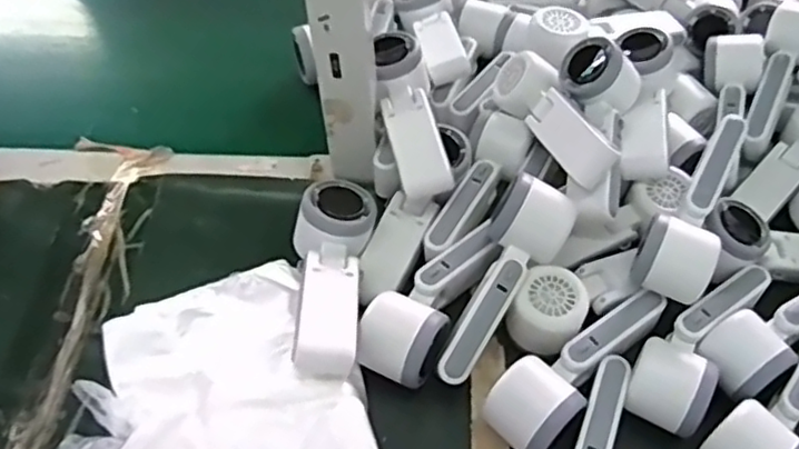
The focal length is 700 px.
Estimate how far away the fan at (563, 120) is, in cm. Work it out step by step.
Edge pixels: (503, 65), (610, 171)
True size ≈ 13.0 cm
Size in the image = √((610 − 503)² + (171 − 65)²) = 151 px
Depth = focal length × true size / size in the image = 700 × 13.0 / 151 = 60.3 cm
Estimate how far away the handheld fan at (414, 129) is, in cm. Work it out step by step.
Edge pixels: (388, 33), (431, 200)
True size ≈ 14.7 cm
Size in the image = √((431 − 388)² + (200 − 33)²) = 172 px
Depth = focal length × true size / size in the image = 700 × 14.7 / 172 = 59.8 cm
